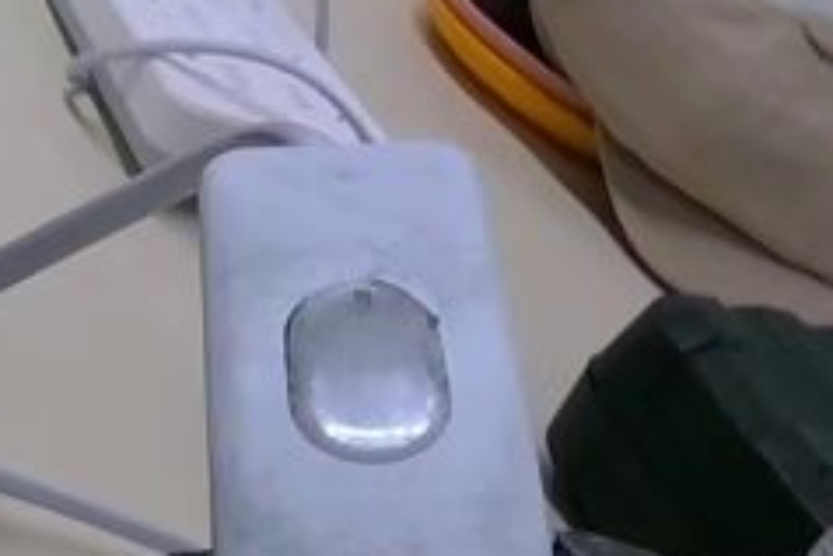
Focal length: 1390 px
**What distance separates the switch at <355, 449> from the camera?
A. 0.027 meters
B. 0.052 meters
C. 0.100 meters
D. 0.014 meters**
C

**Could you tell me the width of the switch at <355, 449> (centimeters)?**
1.2 centimeters

